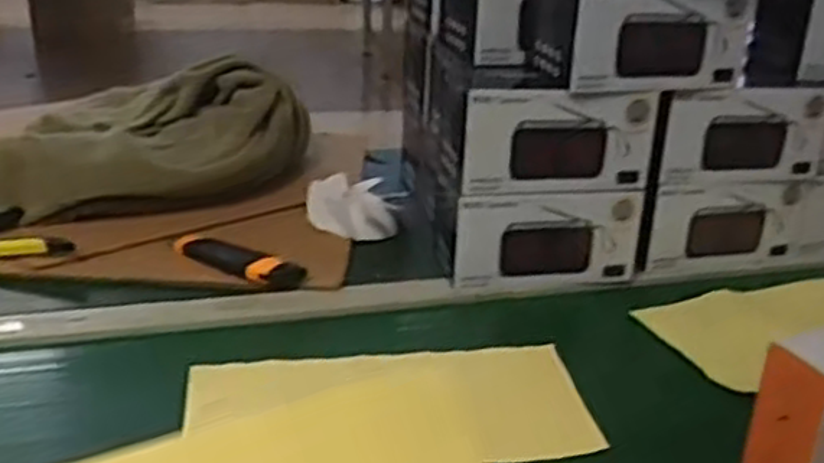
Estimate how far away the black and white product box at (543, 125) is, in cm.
94.2
